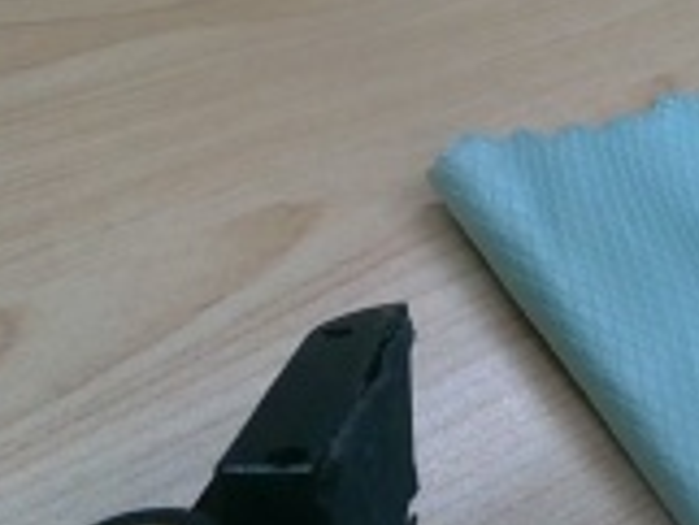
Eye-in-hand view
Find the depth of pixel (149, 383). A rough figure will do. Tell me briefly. Depth: 15 cm.
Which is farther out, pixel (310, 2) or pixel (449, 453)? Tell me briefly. Probably pixel (310, 2).
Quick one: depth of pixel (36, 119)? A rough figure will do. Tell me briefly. It's roughly 18 cm from the lens.
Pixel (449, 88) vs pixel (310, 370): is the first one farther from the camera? Yep.
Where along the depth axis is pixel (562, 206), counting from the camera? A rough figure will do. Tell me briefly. 16 cm.
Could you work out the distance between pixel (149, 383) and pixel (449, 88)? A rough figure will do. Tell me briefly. Approximately 8 cm.
